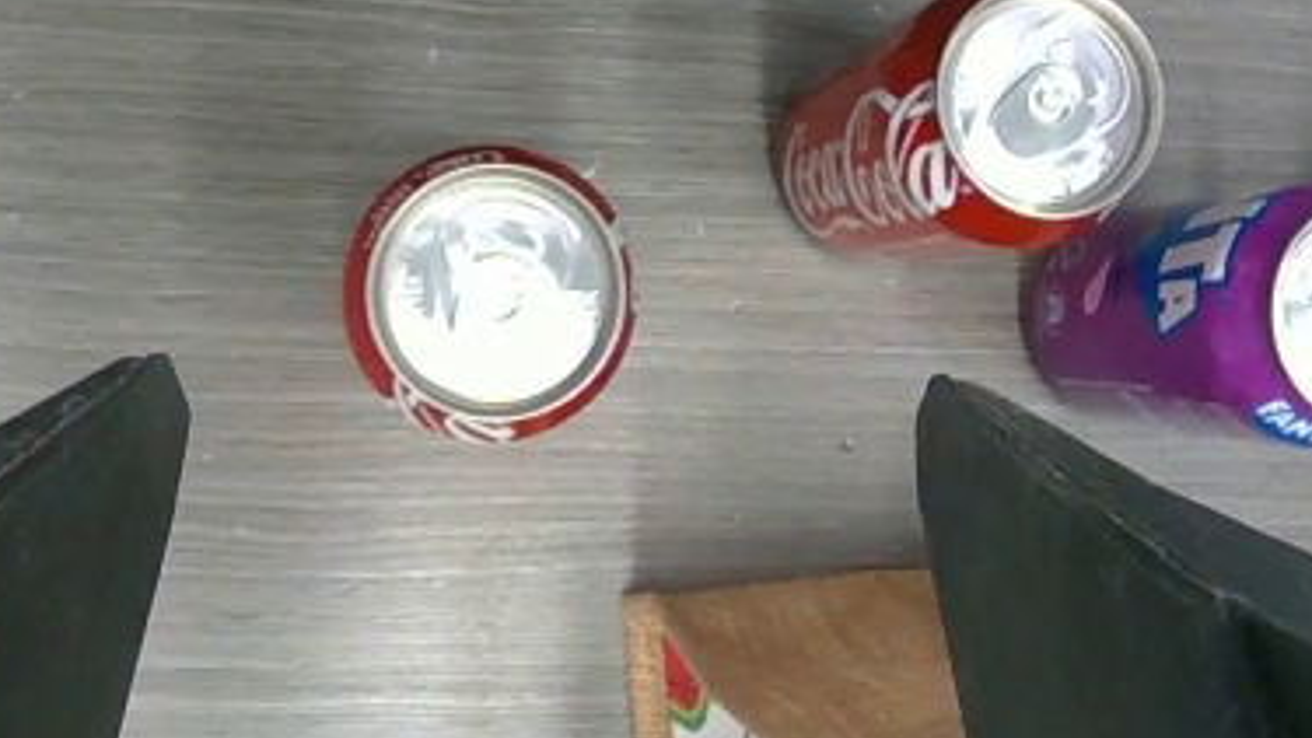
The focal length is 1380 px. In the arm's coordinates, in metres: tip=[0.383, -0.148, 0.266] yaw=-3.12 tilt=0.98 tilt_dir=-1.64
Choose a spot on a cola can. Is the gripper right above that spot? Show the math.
Cola can: pixel (484, 278)
Spot straight below the gripper: (462, 382)
Gap right in the image ≈ 0.004 m
Gap up in the image ≈ 0.022 m
Image right, in the arm's axes = (cos(yaw), sin(yaw)) = (cos(-3.12), sin(-3.12)) = (-1.000, -0.022)
Image up, in the arm's axes = (-sin(yaw), cos(yaw)) = (0.022, -1.000)
Move = gap right × image right + gap up × image up = 0.004 × (-1.000, -0.022) + 0.022 × (0.022, -1.000) = (-0.004, -0.022) m
New position = tip + move = (0.383, -0.148) + (-0.004, -0.022) = (0.379, -0.170) m
Length of the move = √((-0.004)² + (-0.022)²) = 0.022 m
Lined up (within 0.02 m)? 0.022 ≥ 0.02, so no
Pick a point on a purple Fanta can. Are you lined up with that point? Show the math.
Purple Fanta can: pixel (1292, 313)
Spot straight below the gripper: (462, 382)
Gap right in the image ≈ 0.189 m
Gap up in the image ≈ 0.017 m
Image right, in the arm's axes = (cos(yaw), sin(yaw)) = (cos(-3.12), sin(-3.12)) = (-1.000, -0.022)
Image up, in the arm's axes = (-sin(yaw), cos(yaw)) = (0.022, -1.000)
Move = gap right × image right + gap up × image up = 0.189 × (-1.000, -0.022) + 0.017 × (0.022, -1.000) = (-0.189, -0.021) m
New position = tip + move = (0.383, -0.148) + (-0.189, -0.021) = (0.194, -0.169) m
Length of the move = √((-0.189)² + (-0.021)²) = 0.190 m
Lined up (within 0.02 m)? 0.190 ≥ 0.02, so no
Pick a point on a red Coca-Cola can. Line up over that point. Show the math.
Red Coca-Cola can: pixel (998, 120)
Spot straight below the gripper: (462, 382)
Gap right in the image ≈ 0.117 m
Gap up in the image ≈ 0.058 m
Image right, in the arm's axes = (cos(yaw), sin(yaw)) = (cos(-3.12), sin(-3.12)) = (-1.000, -0.022)
Image up, in the arm's axes = (-sin(yaw), cos(yaw)) = (0.022, -1.000)
Move = gap right × image right + gap up × image up = 0.117 × (-1.000, -0.022) + 0.058 × (0.022, -1.000) = (-0.116, -0.061) m
New position = tip + move = (0.383, -0.148) + (-0.116, -0.061) = (0.267, -0.209) m
Length of the move = √((-0.116)² + (-0.061)²) = 0.131 m
Already lined up (within 0.02 m)? 0.131 ≥ 0.02, so no
